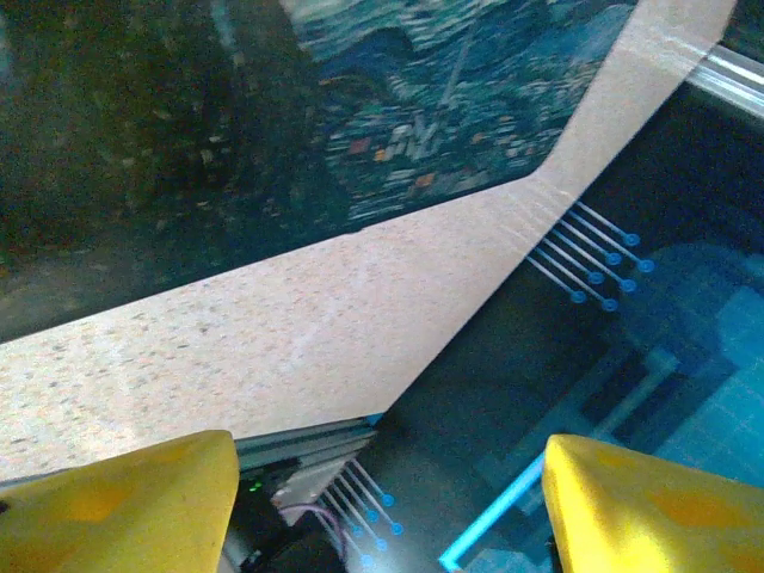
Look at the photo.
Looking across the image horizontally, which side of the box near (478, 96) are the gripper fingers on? left
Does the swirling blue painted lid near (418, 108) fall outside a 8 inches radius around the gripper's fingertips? no
